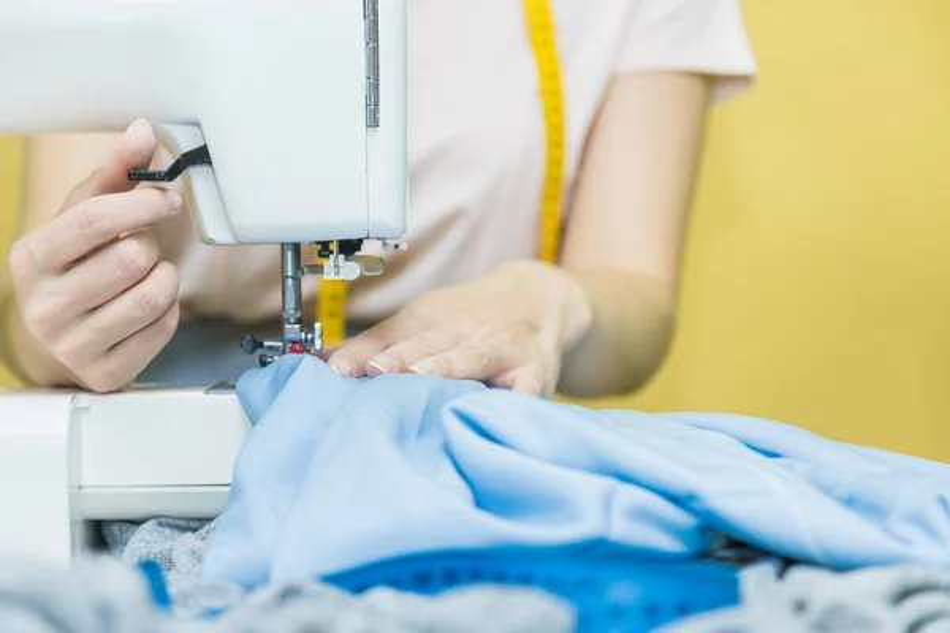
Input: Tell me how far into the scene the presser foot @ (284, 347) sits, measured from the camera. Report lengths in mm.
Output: 676 millimetres
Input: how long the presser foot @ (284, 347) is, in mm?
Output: 32 millimetres
